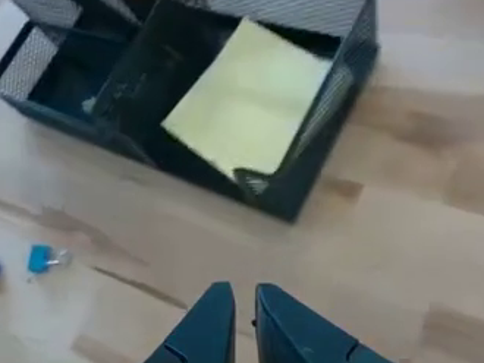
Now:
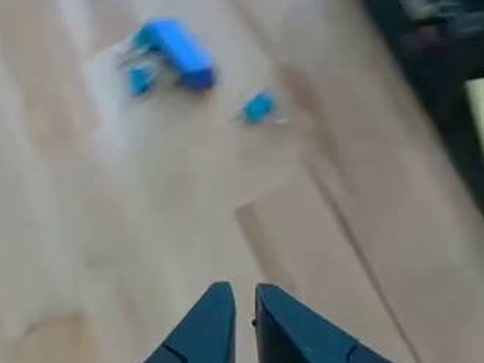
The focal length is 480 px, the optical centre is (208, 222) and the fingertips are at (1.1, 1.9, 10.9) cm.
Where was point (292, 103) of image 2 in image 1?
[62, 234]
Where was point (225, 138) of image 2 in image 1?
[29, 300]
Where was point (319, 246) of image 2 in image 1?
[146, 321]
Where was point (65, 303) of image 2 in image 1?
out of view
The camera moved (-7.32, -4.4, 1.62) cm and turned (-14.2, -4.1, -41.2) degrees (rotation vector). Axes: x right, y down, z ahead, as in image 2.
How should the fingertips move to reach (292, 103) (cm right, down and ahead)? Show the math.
Match in image 1: (62, 234)
Lens distortion: small
Corrected for the turn = (62, 234) rotated by (14.2, 4.1, 41.2) degrees = (161, 32)
Parallax in x = 161 - 292 = -131 px
Pixels from centre = 161 - 208 = -47 px
Depth = (focal length * move right - pixels from centre * move ahead) / parallax = (480 * (-7.32) - (-47) * 1.62) / (-131) = (-3513.6 - (-76.14)) / (-131) = -3437.46 / (-131) = 26.2 cm
Right of the camera = (x - centre x) * depth / focal length = (292 - 208) * 26.2 / 480 = 4.6 cm
Down from the camera = (y - centre y) * depth / focal length = (103 - 222) * 26.2 / 480 = -6.5 cm
From the fingertips = (right, down, depth) - fingertips = (4.6, -6.5, 26.2) - (1.1, 1.9, 10.9) = (3.5, -8.4, 15.3) cm
If I closed now, would that point be between the fingertips? no
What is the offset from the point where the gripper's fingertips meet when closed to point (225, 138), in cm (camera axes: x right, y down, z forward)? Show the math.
Match in image 1: (29, 300)
Lens distortion: small
Corrected for the turn = (29, 300) rotated by (14.2, 4.1, 41.2) degrees = (95, 65)
Parallax in x = 95 - 225 = -130 px
Pixels from centre = 95 - 208 = -113 px
Depth = (focal length * move right - pixels from centre * move ahead) / parallax = (480 * (-7.32) - (-113) * 1.62) / (-130) = (-3513.6 - (-183.06)) / (-130) = -3330.54 / (-130) = 25.6 cm
Right of the camera = (x - centre x) * depth / focal length = (225 - 208) * 25.6 / 480 = 0.9 cm
Down from the camera = (y - centre y) * depth / focal length = (138 - 222) * 25.6 / 480 = -4.5 cm
From the fingertips = (right, down, depth) - fingertips = (0.9, -4.5, 25.6) - (1.1, 1.9, 10.9) = (-0.2, -6.4, 14.7) cm
If I closed now, would that point be between the fingertips? no
